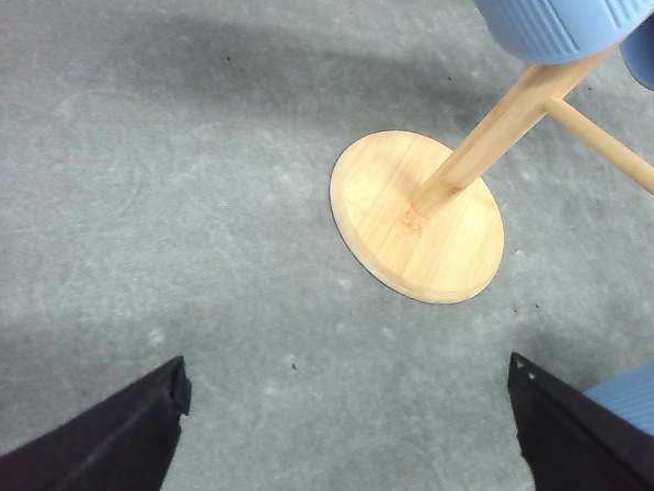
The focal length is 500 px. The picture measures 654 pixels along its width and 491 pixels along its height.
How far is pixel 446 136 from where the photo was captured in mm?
456

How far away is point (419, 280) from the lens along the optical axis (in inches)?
13.84

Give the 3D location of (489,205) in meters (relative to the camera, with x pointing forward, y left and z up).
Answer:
(0.415, -0.137, 0.034)

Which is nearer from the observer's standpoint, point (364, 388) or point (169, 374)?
point (169, 374)

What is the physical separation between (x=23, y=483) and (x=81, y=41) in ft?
1.146

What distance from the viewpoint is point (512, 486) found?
316 millimetres

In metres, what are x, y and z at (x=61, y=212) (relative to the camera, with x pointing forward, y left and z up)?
(0.292, 0.151, 0.019)

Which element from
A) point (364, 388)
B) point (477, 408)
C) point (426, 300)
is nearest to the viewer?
point (364, 388)

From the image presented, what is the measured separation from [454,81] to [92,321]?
0.398m

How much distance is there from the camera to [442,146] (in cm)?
43.0

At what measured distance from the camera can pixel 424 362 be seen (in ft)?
1.100

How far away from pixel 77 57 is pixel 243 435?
10.61 inches

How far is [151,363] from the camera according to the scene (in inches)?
10.71

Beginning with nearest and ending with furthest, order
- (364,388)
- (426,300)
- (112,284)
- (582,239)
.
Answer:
(112,284) < (364,388) < (426,300) < (582,239)

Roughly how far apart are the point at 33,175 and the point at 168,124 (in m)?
0.090

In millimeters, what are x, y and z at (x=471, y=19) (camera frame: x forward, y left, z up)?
(570, -166, 259)

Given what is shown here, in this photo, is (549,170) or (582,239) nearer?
(582,239)

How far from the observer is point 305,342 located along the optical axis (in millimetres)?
310

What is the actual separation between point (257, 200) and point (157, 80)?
113 millimetres

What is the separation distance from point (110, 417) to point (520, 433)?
0.090 metres

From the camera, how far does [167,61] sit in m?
0.372

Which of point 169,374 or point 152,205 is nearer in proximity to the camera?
point 169,374

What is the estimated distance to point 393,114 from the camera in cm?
44.2
